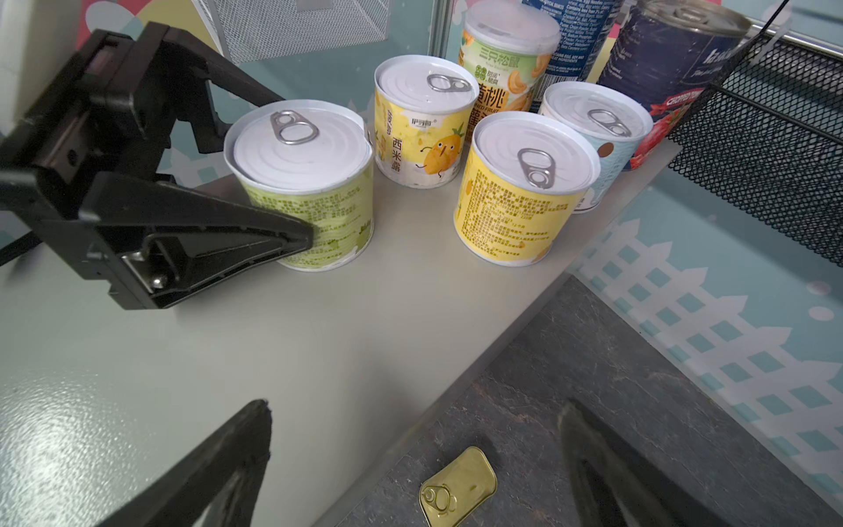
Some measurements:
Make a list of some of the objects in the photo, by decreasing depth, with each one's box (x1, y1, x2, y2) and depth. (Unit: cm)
1. gold rectangular tin: [419, 446, 497, 527]; 37.1 cm
2. white mesh basket: [194, 0, 390, 63]; 36.4 cm
3. dark blue can: [522, 0, 623, 112]; 24.8 cm
4. yellow can: [458, 0, 561, 140]; 21.1 cm
5. dark blue can: [598, 0, 751, 169]; 20.8 cm
6. light blue can: [539, 81, 653, 213]; 20.4 cm
7. yellow can: [375, 55, 479, 188]; 19.5 cm
8. yellow can: [454, 112, 600, 267]; 16.1 cm

